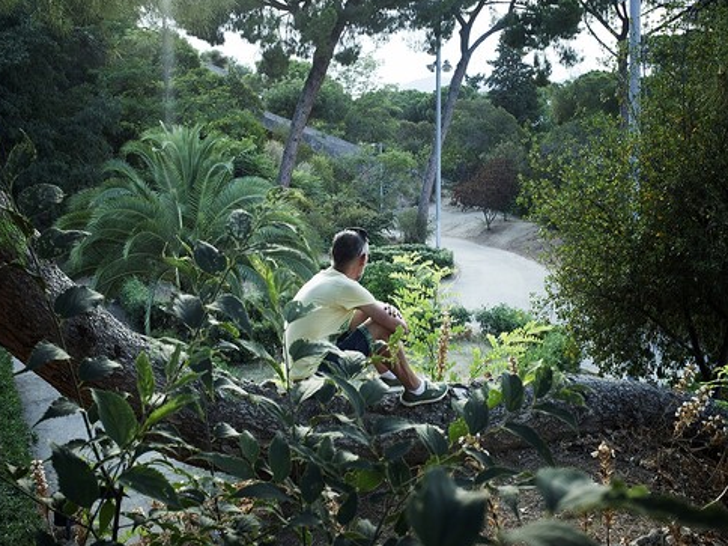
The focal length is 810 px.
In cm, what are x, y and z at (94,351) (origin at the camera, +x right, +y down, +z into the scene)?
(-99, 29, 297)

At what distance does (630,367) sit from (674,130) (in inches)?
74.4

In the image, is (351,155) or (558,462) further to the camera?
(351,155)

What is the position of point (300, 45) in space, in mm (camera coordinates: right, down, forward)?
(-1366, -4852, 17259)

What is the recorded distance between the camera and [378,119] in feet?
108

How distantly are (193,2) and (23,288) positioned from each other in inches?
295

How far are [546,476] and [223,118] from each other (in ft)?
67.9

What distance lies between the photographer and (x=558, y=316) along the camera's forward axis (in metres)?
6.96

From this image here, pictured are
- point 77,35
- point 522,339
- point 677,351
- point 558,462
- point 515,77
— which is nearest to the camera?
point 558,462

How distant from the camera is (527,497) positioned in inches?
122

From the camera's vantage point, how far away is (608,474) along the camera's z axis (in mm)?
1473

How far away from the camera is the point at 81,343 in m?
2.99

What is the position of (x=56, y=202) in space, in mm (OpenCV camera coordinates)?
(-403, -93, 1058)

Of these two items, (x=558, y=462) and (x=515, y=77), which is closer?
(x=558, y=462)

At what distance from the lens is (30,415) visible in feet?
26.6

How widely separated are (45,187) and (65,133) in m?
18.6

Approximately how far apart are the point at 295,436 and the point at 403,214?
2440 centimetres

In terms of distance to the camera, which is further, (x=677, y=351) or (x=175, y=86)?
(x=175, y=86)

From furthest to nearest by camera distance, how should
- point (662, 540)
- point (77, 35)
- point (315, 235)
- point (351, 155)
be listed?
point (351, 155), point (77, 35), point (315, 235), point (662, 540)

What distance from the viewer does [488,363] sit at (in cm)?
572

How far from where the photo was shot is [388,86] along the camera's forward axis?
118 ft

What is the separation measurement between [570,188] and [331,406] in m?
4.04

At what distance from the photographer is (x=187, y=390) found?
1240mm
